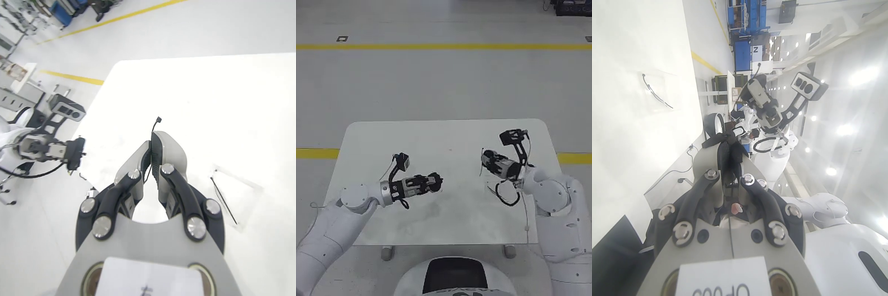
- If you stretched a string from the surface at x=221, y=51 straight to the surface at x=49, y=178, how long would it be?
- about 273.5 cm
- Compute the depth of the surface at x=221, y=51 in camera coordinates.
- about 112.1 cm
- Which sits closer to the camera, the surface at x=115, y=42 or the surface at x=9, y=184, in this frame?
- the surface at x=115, y=42
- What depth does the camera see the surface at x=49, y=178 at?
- about 197.1 cm
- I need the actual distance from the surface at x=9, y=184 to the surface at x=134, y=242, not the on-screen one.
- about 368.5 cm
